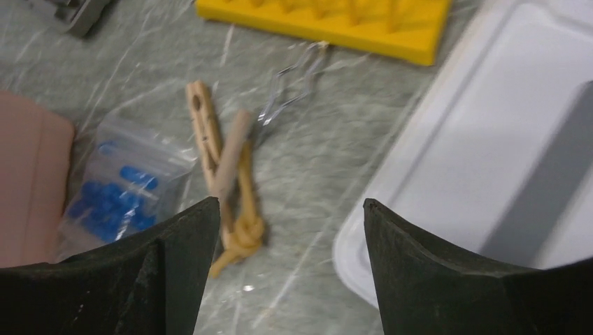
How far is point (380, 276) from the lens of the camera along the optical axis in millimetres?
118

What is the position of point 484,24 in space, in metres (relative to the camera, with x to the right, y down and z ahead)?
(0.147, -0.114, 0.242)

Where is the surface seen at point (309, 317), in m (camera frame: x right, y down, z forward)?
(0.006, 0.125, 0.249)

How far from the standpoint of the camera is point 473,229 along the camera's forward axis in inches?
8.65

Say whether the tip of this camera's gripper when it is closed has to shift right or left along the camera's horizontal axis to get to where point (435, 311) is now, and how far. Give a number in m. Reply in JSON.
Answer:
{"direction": "right", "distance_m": 0.036}

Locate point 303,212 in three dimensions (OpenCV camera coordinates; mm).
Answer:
(2, 40, 264)

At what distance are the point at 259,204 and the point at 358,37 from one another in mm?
167

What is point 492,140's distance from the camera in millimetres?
227

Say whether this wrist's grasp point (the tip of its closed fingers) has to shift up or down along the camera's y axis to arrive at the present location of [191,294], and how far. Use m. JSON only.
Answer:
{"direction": "down", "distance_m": 0.030}

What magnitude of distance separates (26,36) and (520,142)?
545mm

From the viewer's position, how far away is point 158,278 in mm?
87

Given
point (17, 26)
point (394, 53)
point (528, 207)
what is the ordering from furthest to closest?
point (17, 26), point (394, 53), point (528, 207)

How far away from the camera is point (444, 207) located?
0.23 meters

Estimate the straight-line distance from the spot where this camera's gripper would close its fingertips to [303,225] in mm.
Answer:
118

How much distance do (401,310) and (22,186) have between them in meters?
0.33

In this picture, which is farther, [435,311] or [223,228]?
[223,228]

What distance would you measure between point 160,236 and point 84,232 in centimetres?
24.0

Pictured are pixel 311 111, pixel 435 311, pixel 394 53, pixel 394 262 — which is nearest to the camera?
pixel 435 311

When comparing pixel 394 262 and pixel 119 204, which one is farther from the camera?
pixel 119 204

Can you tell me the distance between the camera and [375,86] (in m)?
0.27

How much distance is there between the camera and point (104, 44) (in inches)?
13.57

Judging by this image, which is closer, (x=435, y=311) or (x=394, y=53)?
(x=435, y=311)

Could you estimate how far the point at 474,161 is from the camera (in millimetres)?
228

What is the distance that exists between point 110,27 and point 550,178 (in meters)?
0.45

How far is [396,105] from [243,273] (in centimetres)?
19.9

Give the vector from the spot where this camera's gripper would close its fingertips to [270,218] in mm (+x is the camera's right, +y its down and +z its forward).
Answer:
(-22, 28, 120)

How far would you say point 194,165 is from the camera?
0.927 feet
